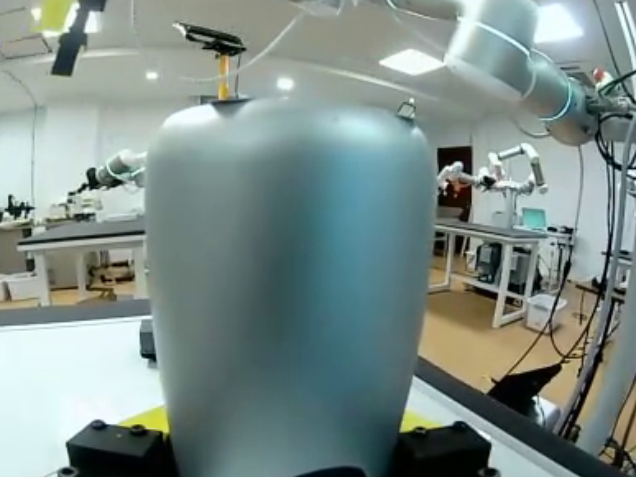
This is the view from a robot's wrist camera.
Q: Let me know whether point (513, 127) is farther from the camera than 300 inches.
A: no
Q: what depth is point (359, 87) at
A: about 467.5 centimetres
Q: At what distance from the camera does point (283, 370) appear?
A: about 5.5 centimetres
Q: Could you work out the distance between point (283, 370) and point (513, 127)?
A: about 636.3 centimetres
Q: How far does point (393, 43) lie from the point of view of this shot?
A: about 326.6 centimetres
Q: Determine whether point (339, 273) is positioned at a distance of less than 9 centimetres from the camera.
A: yes
